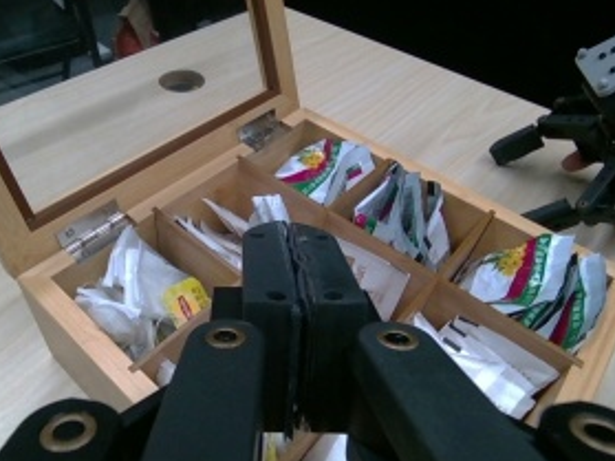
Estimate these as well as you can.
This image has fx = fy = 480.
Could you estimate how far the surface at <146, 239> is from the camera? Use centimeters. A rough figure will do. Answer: about 26 cm
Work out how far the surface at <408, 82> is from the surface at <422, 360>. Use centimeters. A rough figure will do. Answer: about 52 cm
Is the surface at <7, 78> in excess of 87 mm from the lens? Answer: yes
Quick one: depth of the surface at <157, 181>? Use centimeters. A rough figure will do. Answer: about 27 cm
